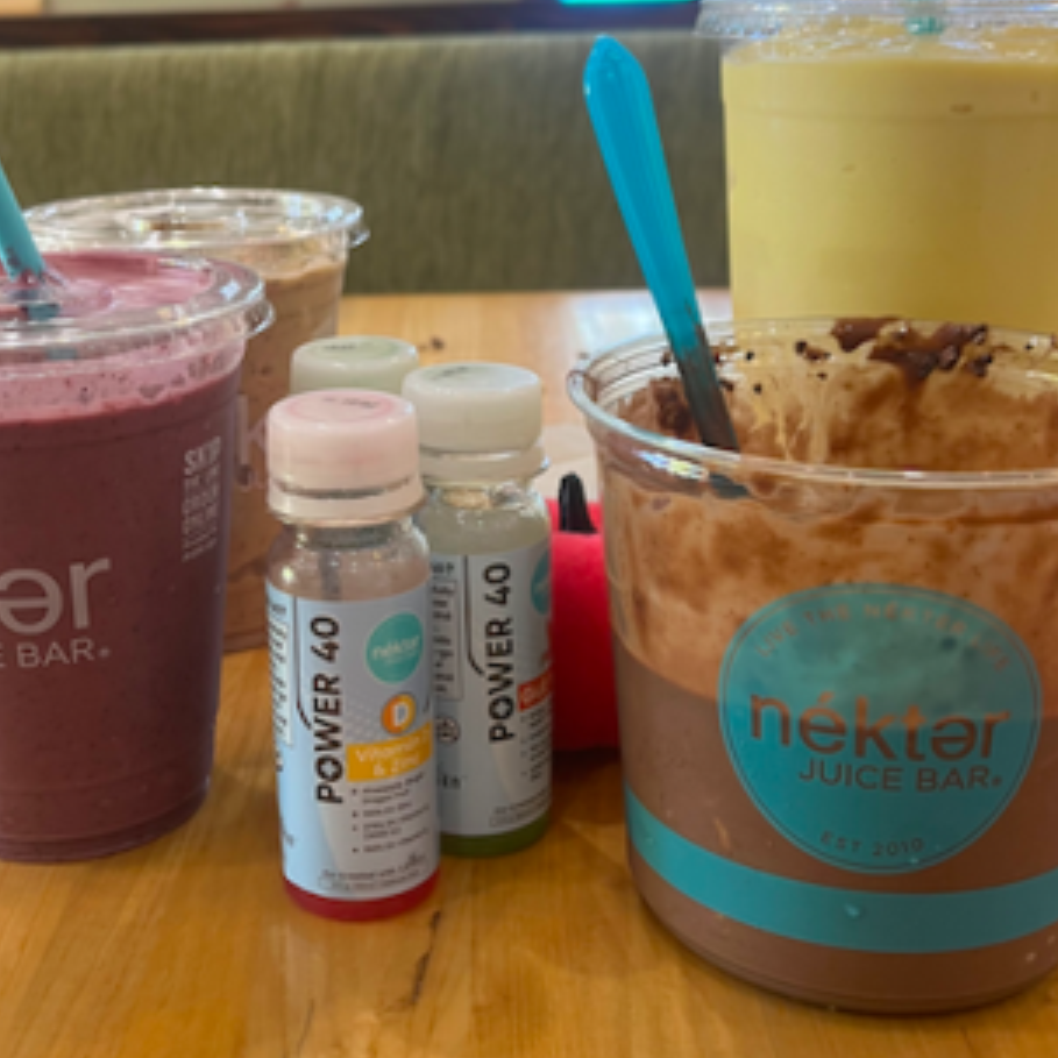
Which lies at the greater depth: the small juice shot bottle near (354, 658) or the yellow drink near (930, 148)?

The yellow drink.

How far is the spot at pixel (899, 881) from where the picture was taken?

13.7 inches.

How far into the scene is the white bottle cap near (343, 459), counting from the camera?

14.2 inches.

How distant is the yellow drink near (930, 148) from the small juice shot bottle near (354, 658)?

8.5 inches.

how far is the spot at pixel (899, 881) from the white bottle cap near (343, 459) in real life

4.7 inches.

